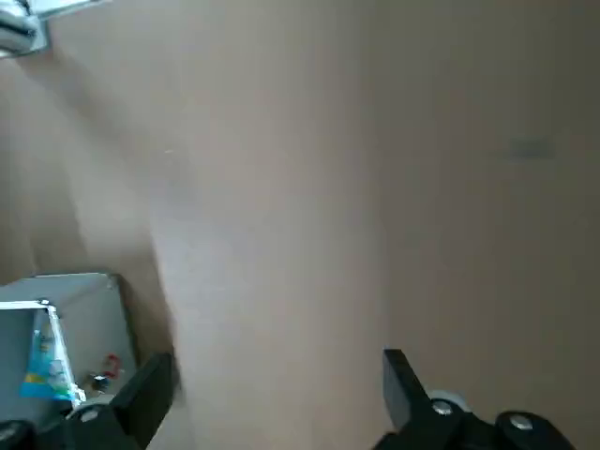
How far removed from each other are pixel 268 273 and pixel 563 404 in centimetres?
40.4

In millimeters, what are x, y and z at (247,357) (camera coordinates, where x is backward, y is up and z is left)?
(-522, -189, 77)

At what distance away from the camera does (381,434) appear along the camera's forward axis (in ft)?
1.66

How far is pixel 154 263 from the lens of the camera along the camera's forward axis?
0.52m

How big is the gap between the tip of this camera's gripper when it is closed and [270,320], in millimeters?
356

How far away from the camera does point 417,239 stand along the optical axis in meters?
0.44

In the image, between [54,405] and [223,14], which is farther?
[54,405]

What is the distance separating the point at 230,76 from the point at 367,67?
6.52 inches

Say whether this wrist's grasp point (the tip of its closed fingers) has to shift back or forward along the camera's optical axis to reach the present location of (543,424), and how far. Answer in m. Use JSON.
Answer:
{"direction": "back", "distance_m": 0.066}

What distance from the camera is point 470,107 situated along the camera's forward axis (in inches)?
15.75

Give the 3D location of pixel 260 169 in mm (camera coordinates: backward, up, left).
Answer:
(-459, 72, 52)

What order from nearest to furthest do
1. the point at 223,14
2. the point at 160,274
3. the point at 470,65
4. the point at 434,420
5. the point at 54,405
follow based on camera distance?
1. the point at 434,420
2. the point at 470,65
3. the point at 223,14
4. the point at 160,274
5. the point at 54,405

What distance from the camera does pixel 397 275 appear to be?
454 mm

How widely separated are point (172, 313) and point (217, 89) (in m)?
0.32

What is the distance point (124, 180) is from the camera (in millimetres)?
499

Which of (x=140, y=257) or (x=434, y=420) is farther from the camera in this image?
(x=140, y=257)

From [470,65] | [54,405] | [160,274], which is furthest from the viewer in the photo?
[54,405]

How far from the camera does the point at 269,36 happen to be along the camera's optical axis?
424 mm

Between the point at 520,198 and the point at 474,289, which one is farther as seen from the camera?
the point at 474,289

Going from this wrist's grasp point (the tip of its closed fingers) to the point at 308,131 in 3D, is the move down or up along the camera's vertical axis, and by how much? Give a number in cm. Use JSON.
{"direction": "up", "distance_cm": 16.9}

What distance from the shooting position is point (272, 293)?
1.617ft

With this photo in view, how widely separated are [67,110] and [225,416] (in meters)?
0.50

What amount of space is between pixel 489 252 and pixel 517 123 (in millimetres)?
149

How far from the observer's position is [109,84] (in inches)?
18.64

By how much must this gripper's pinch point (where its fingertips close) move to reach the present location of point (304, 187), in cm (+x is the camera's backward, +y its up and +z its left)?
(-29.7, 10.3, -1.2)

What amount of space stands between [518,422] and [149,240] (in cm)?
50.0

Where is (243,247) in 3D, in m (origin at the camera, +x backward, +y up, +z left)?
(-0.486, -0.027, 0.077)
